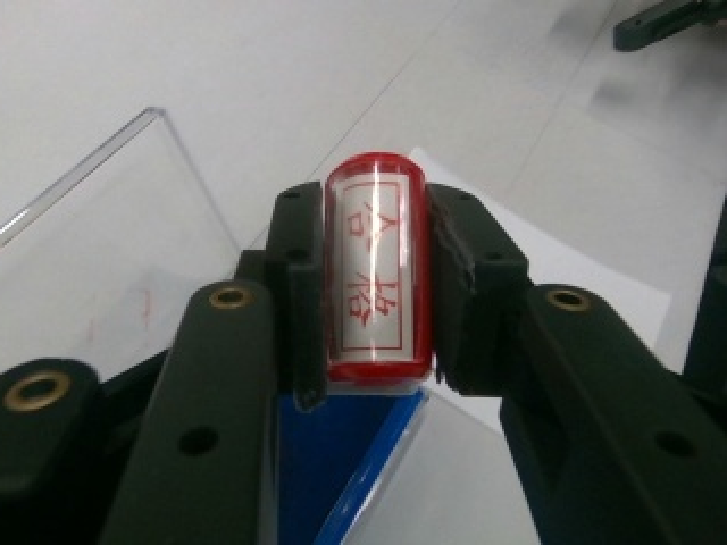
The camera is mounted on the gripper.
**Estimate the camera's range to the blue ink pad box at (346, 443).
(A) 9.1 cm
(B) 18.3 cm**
(B)

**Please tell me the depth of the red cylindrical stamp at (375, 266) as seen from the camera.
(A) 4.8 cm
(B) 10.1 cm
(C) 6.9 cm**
(B)

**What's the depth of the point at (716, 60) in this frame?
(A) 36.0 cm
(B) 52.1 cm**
(A)

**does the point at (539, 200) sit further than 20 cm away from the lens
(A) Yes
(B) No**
(A)

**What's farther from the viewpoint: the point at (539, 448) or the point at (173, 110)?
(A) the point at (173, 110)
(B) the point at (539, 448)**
(A)

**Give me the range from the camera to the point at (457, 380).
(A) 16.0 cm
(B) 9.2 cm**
(B)

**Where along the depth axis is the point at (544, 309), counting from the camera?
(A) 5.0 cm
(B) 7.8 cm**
(B)

